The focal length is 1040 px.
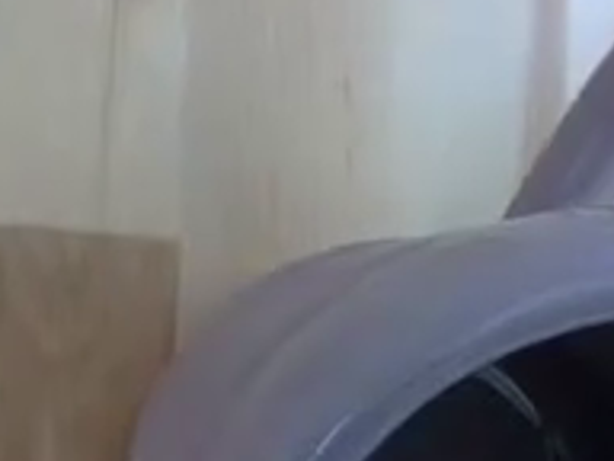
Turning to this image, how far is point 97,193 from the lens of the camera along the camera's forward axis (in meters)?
0.178

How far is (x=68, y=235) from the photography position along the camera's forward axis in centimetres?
17.4

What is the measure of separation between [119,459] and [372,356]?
9.6 centimetres

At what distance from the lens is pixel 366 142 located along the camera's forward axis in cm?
20.7

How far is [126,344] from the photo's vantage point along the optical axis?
0.176 m

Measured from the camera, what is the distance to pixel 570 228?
0.321 feet

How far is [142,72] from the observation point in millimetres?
185

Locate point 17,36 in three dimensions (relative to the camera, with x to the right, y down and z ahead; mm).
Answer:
(-49, -33, 175)

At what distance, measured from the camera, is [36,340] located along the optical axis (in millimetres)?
168

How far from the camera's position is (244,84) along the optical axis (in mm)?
196

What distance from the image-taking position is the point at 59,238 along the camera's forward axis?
0.173 m

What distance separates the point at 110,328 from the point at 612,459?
80 mm

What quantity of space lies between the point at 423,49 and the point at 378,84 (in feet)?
0.043

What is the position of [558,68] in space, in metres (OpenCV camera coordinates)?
(0.050, -0.032, 0.235)

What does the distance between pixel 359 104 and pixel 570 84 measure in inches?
2.05

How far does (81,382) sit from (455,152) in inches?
3.56

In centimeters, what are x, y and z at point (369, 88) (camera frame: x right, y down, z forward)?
(1.1, -2.6, 21.0)
